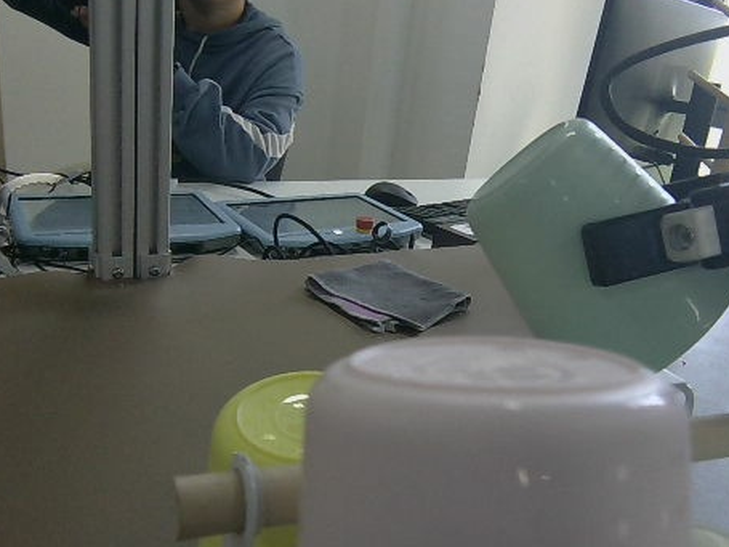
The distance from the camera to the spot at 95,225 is 68.9cm.
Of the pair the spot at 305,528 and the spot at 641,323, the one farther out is the spot at 641,323.
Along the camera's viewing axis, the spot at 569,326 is 27.1cm out.
